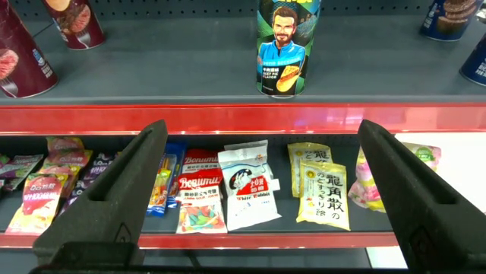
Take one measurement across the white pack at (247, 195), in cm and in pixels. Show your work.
True span: about 20.7 cm
Edges: (238, 150), (254, 224)
Span in pixels = sqrt((254 - 238)^2 + (224 - 150)^2) = 76 px
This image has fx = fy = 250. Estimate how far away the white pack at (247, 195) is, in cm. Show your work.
Distance = focal length * true span / span in pixels = 250 * 20.7 / 76 = 68.1 cm
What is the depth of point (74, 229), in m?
0.069
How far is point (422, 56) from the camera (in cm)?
40.7
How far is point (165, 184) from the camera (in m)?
0.703
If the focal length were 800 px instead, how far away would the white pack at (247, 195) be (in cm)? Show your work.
Distance = focal length * true span / span in pixels = 800 * 20.7 / 76 = 217.9 cm
